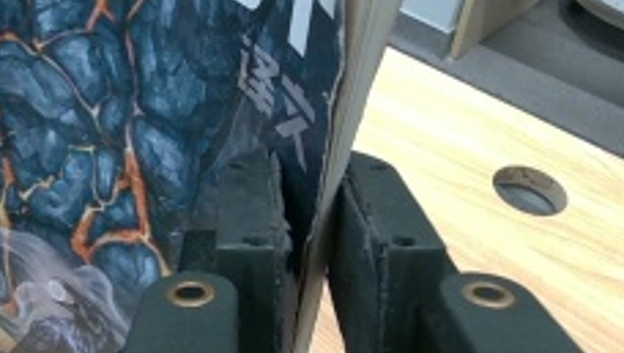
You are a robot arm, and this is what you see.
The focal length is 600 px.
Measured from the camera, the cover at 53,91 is 14.8 cm away.
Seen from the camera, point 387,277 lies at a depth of 7.6 cm.
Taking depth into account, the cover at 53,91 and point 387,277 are 11.1 cm apart.
